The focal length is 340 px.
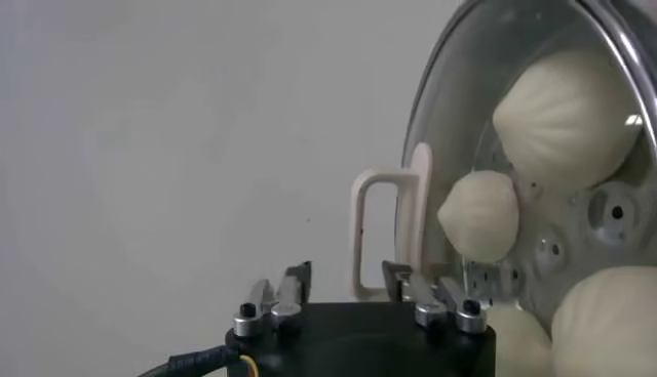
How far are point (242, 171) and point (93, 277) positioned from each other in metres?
0.317

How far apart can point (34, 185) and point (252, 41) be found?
1.368ft

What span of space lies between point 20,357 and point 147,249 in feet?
1.026

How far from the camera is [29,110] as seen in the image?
0.511 meters

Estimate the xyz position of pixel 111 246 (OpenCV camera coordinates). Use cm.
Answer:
(-36.5, 9.0, 55.3)

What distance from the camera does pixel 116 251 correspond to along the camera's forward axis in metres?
0.555

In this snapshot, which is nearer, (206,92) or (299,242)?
(206,92)

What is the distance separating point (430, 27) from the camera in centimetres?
49.6

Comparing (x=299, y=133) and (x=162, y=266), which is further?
(x=162, y=266)

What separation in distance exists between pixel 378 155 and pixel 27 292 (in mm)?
633

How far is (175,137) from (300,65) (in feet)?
0.729

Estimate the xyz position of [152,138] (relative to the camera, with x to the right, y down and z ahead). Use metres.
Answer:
(-0.277, -0.082, 0.519)

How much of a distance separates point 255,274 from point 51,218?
0.341m

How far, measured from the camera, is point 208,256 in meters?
0.557

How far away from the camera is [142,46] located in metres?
0.493

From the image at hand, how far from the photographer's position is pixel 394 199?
21.19 inches

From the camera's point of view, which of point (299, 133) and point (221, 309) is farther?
point (221, 309)

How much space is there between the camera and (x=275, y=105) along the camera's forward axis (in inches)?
20.03

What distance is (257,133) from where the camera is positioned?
51.7 centimetres

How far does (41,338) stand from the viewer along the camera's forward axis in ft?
1.913

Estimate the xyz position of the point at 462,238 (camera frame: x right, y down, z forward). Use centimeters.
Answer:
(10.9, 3.9, 28.1)
